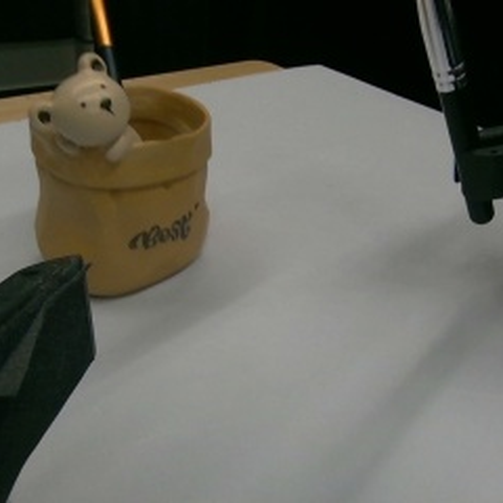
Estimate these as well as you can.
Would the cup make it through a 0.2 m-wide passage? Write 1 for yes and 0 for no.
1

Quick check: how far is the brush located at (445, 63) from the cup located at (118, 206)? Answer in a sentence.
The distance is about 0.145 m.

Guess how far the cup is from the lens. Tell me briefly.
About 0.189 m.

